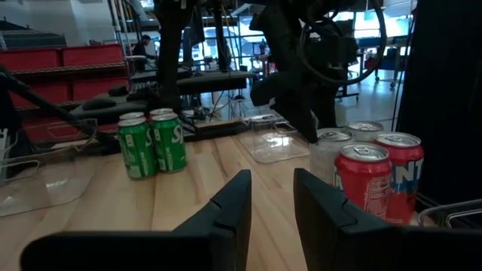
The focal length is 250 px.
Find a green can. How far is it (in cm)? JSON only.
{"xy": [169, 145], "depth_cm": 51.6}
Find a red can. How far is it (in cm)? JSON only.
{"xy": [362, 162], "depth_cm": 27.9}
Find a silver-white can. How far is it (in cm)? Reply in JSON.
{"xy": [365, 129], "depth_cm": 37.0}
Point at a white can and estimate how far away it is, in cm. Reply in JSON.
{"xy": [335, 138], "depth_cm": 34.2}
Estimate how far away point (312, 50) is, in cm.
33.9
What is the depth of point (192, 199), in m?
0.440
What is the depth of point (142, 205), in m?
0.432
